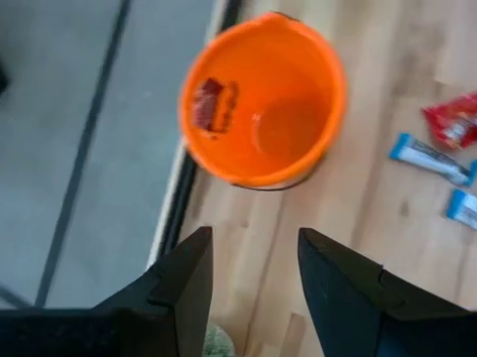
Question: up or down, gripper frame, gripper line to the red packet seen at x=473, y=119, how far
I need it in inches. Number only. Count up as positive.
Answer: 0.1

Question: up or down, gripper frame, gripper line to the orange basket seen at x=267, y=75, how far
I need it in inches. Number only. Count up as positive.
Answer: 1.8

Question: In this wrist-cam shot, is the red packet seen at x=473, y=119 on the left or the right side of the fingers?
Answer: right

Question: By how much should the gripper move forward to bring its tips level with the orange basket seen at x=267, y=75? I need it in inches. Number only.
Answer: 12.7

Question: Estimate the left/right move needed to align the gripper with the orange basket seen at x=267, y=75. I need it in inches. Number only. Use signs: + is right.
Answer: 1.5

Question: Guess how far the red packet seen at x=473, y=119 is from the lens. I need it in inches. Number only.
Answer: 13.7

